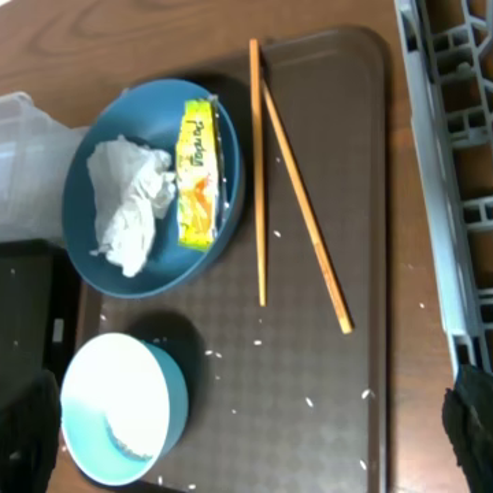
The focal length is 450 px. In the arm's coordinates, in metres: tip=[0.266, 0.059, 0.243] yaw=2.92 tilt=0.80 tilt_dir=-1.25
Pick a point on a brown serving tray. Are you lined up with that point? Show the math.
Brown serving tray: at (267, 444)
Going straight down, the gripper lands at: (414, 367)
Offset right in the picture ~ -0.113 m
Offset up in the picture ~ -0.060 m
Picture right, in the arm's axes = (cos(yaw), sin(yaw)) = (cos(2.92), sin(2.92)) = (-0.976, 0.220)
Picture up, in the arm's axes = (-sin(yaw), cos(yaw)) = (-0.220, -0.976)
Move = offset right * picture right + offset up * picture up = -0.113 * (-0.976, 0.220) + (-0.060) * (-0.220, -0.976) = (0.123, 0.034) m
Target = tip + move = (0.266, 0.059) + (0.123, 0.034) = (0.389, 0.093) m
Length of the move = sqrt(0.123**2 + 0.034**2) = 0.128 m
Lined up (within 0.02 m)? 0.128 >= 0.02, so no
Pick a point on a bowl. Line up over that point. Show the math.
Bowl: at (143, 117)
Going straight down, the gripper lands at: (414, 367)
Offset right in the picture ~ -0.233 m
Offset up in the picture ~ 0.235 m
Picture right, in the arm's axes = (cos(yaw), sin(yaw)) = (cos(2.92), sin(2.92)) = (-0.976, 0.220)
Picture up, in the arm's axes = (-sin(yaw), cos(yaw)) = (-0.220, -0.976)
Move = offset right * picture right + offset up * picture up = -0.233 * (-0.976, 0.220) + 0.235 * (-0.220, -0.976) = (0.176, -0.281) m
Target = tip + move = (0.266, 0.059) + (0.176, -0.281) = (0.442, -0.222) m
Length of the move = sqrt(0.176**2 + (-0.281)**2) = 0.332 m
Lined up already (within 0.02 m)? 0.332 >= 0.02, so no
